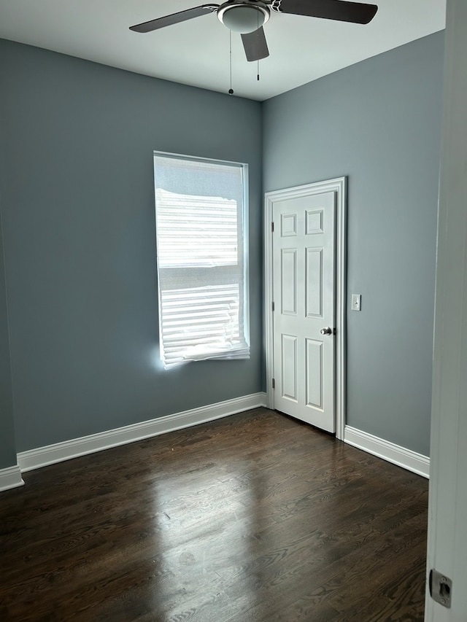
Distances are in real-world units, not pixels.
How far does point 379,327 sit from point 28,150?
283cm

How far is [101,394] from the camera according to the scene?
11.7 ft

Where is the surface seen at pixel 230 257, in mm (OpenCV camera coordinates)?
(-31, -500, 4188)

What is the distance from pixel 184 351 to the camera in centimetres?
395

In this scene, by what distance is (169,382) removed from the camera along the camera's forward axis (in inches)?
154

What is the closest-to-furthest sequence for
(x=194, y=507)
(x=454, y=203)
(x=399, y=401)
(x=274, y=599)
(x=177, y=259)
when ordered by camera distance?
(x=454, y=203), (x=274, y=599), (x=194, y=507), (x=399, y=401), (x=177, y=259)

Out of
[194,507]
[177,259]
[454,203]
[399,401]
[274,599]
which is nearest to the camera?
[454,203]

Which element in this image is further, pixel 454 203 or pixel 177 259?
pixel 177 259

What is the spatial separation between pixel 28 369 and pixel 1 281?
684 millimetres

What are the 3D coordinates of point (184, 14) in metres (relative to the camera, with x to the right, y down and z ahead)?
(-0.23, -1.43, 2.14)

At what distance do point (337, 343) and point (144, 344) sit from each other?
161 cm

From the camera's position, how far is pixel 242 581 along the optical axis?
6.97 feet

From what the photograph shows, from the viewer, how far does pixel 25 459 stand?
3230 millimetres

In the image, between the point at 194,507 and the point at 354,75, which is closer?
the point at 194,507

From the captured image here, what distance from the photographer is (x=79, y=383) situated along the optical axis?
3.44 meters

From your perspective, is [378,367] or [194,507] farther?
[378,367]

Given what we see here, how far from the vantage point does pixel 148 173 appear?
12.0 feet

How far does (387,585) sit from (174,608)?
0.99 meters

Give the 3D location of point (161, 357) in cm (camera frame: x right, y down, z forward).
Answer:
(-62, 40, 383)

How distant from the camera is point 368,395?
3.51 meters

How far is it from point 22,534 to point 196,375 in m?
1.89

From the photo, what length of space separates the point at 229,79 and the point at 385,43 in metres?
1.25

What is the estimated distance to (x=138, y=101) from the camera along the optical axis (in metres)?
3.56
